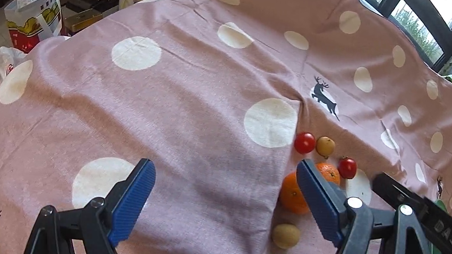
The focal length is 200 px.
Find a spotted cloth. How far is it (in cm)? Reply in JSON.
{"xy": [203, 79], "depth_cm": 24.8}
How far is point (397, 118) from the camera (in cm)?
38.8
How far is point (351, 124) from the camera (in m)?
0.309
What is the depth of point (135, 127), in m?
0.176
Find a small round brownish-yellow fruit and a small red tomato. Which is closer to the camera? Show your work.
Small round brownish-yellow fruit: at (284, 235), depth ≈ 14.7 cm
Small red tomato: at (304, 141), depth ≈ 22.9 cm
Compare the depths: 14.7 < 22.9
Closer: small round brownish-yellow fruit
